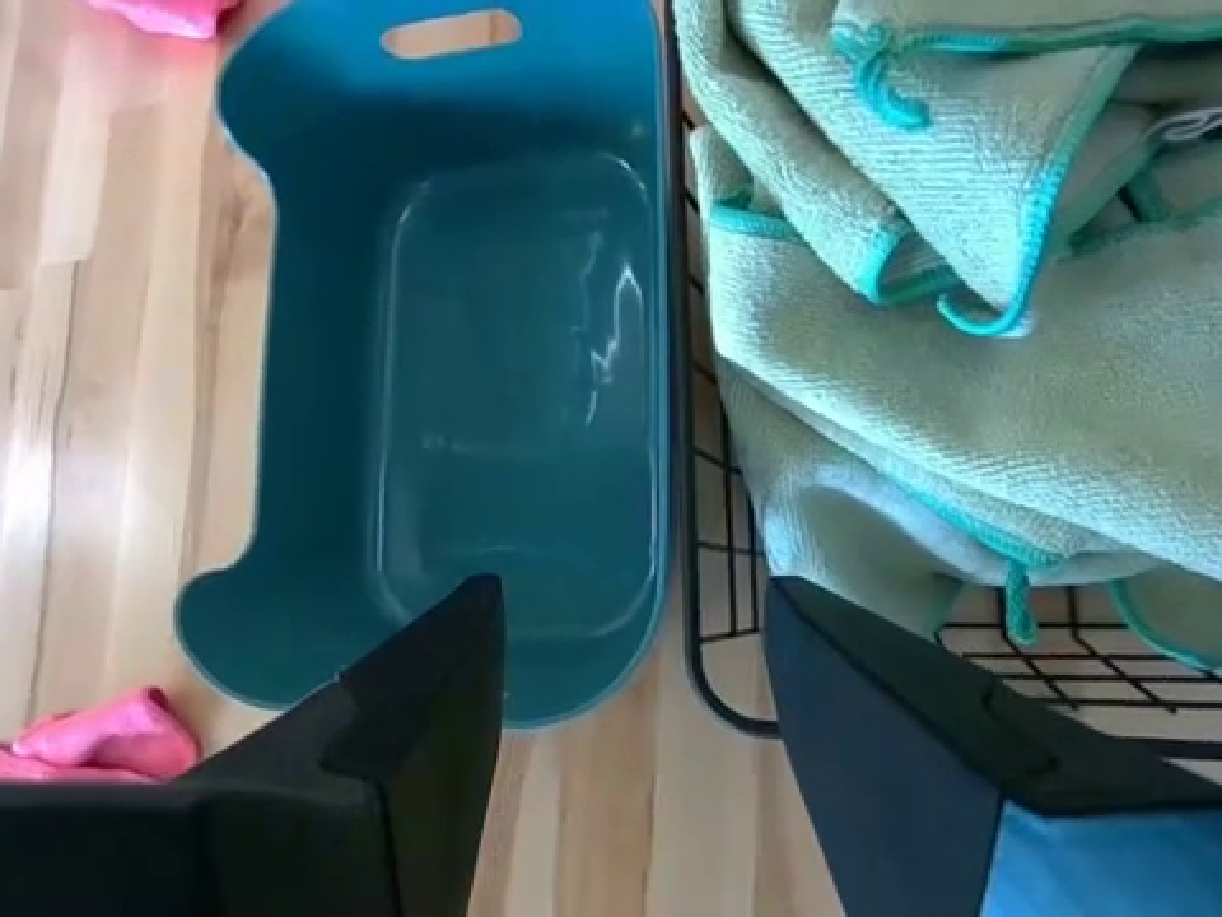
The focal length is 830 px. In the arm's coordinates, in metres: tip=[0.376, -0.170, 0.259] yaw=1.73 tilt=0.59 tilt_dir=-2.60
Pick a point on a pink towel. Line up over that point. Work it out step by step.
Pink towel: at (123, 739)
Going straight down, the gripper lands at: (737, 623)
Gap right in the picture ≈ -0.311 m
Gap up in the picture ≈ -0.057 m
Picture right, in the arm's axes = (cos(yaw), sin(yaw)) = (cos(1.73), sin(1.73)) = (-0.159, 0.987)
Picture up, in the arm's axes = (-sin(yaw), cos(yaw)) = (-0.987, -0.159)
Move = gap right × picture right + gap up × picture up = -0.311 × (-0.159, 0.987) + (-0.057) × (-0.987, -0.159) = (0.106, -0.298) m
Goal = tip + move = (0.376, -0.170) + (0.106, -0.298) = (0.482, -0.468) m
Length of the move = √(0.106² + (-0.298)²) = 0.316 m
Lined up before the move (within 0.02 m)? 0.316 ≥ 0.02, so no
